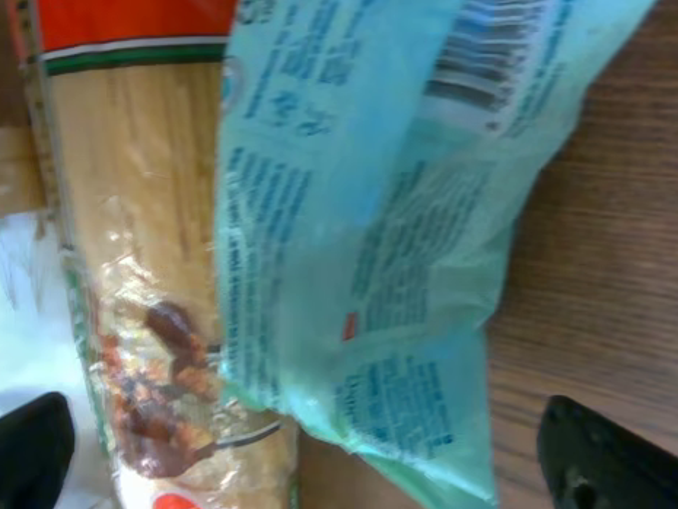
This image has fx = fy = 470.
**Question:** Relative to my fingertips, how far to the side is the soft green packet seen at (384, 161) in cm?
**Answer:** Around 1.4cm to the right.

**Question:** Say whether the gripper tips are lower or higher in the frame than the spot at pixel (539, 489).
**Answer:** The gripper tips are higher in the frame.

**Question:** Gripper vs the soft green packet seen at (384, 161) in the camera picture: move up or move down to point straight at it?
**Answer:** Should be up.

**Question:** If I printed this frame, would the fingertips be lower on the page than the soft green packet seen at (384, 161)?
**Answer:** Yes.

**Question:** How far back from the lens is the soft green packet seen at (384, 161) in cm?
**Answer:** The soft green packet seen at (384, 161) sits about 8.3cm away.

